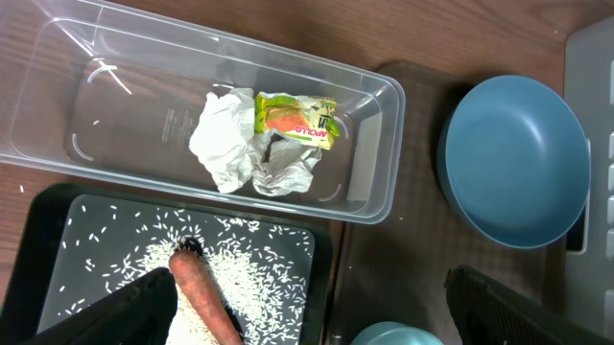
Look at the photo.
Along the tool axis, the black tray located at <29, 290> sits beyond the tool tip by 0.132 meters.
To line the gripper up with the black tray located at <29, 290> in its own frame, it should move 0.253 meters to the left and 0.146 meters down.
